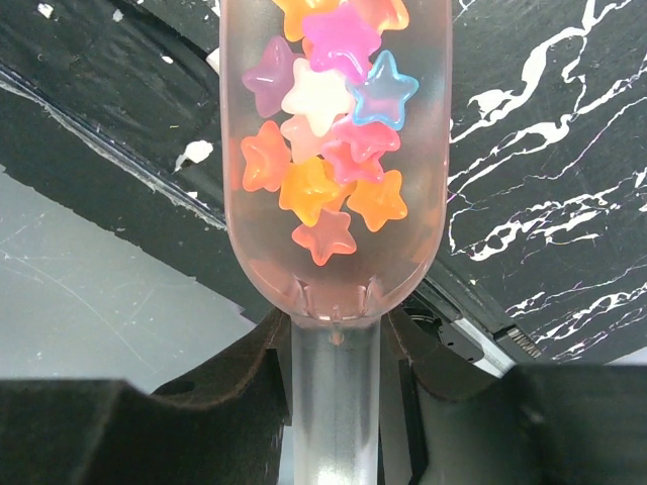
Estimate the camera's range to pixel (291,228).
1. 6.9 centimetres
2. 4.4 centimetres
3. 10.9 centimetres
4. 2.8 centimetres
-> 3. 10.9 centimetres
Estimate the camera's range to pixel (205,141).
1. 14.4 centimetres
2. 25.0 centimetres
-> 2. 25.0 centimetres
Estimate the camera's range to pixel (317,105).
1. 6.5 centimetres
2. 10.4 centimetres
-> 2. 10.4 centimetres
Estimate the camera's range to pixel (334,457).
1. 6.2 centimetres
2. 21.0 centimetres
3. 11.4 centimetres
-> 3. 11.4 centimetres
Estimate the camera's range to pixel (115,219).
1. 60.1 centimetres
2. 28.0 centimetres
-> 2. 28.0 centimetres
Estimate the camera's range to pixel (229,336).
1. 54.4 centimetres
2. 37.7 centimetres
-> 2. 37.7 centimetres
